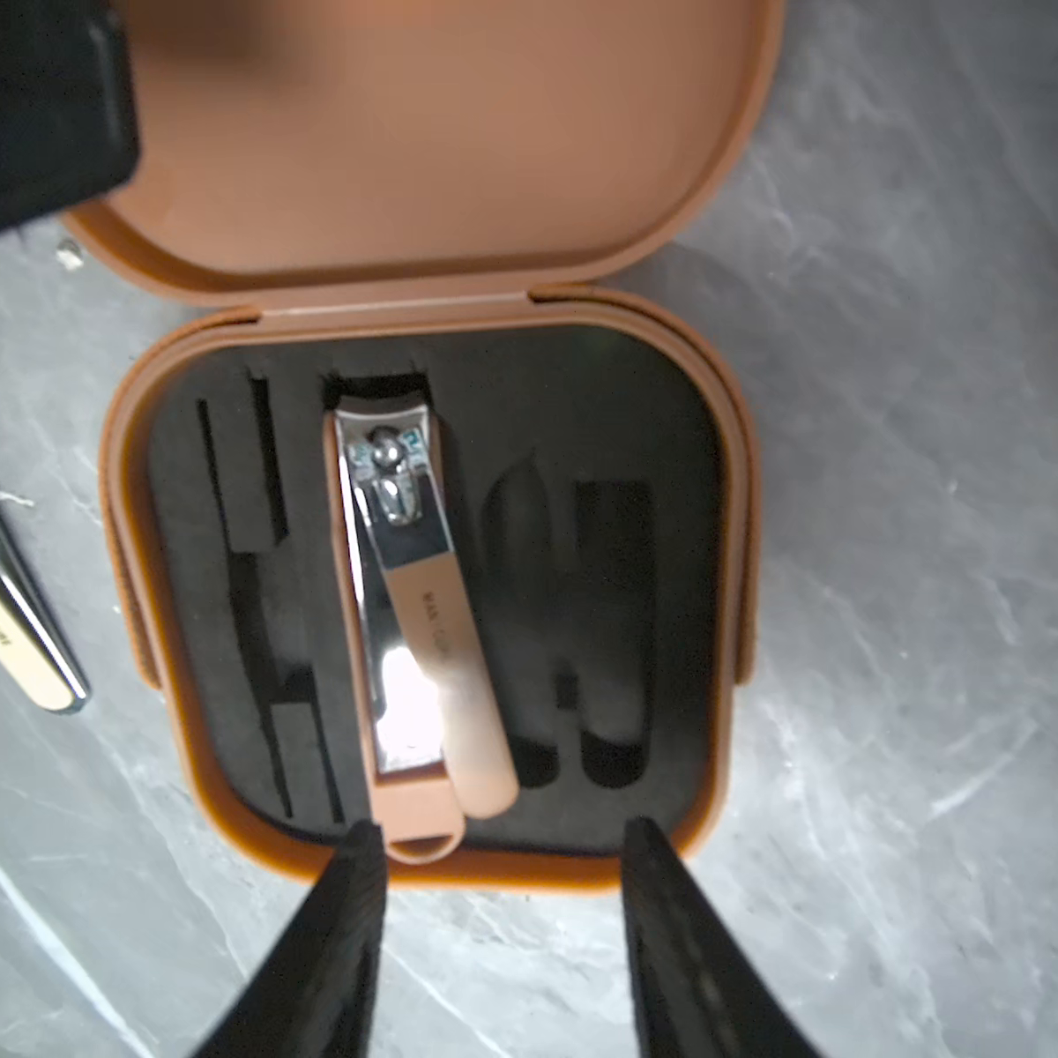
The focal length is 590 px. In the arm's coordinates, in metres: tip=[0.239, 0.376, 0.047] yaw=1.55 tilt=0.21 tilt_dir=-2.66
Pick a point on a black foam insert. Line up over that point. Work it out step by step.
Black foam insert: at (665, 413)
Spot straight below the gripper: (483, 757)
Offset right in the image ≈ 0.029 m
Offset up in the image ≈ 0.065 m
Image right, in the arm's axes = (cos(yaw), sin(yaw)) = (cos(1.55), sin(1.55)) = (0.021, 1.000)
Image up, in the arm's axes = (-sin(yaw), cos(yaw)) = (-1.000, 0.021)
Move = offset right * image right + offset up * image up = 0.029 * (0.021, 1.000) + 0.065 * (-1.000, 0.021) = (-0.064, 0.030) m
Goal = tip + move = (0.239, 0.376) + (-0.064, 0.030) = (0.175, 0.406) m
Length of the move = sqrt((-0.064)^2 + 0.030^2) = 0.071 m
Already lined up (within 0.02 m)? 0.071 >= 0.02, so no
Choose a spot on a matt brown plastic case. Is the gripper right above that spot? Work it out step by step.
Matt brown plastic case: at (122, 552)
Spot straight below the gripper: (483, 757)
Offset right in the image ≈ -0.072 m
Offset up in the image ≈ 0.038 m
Image right, in the arm's axes = (cos(yaw), sin(yaw)) = (cos(1.55), sin(1.55)) = (0.021, 1.000)
Image up, in the arm's axes = (-sin(yaw), cos(yaw)) = (-1.000, 0.021)
Move = offset right * image right + offset up * image up = -0.072 * (0.021, 1.000) + 0.038 * (-1.000, 0.021) = (-0.040, -0.071) m
Goal = tip + move = (0.239, 0.376) + (-0.040, -0.071) = (0.199, 0.305) m
Length of the move = sqrt((-0.040)^2 + (-0.071)^2) = 0.081 m
Lined up (within 0.02 m)? 0.081 >= 0.02, so no
